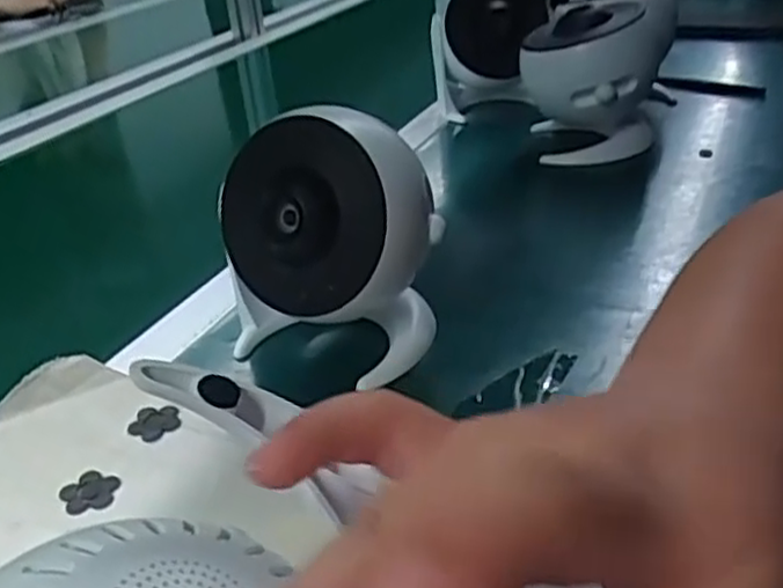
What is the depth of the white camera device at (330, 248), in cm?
45.6
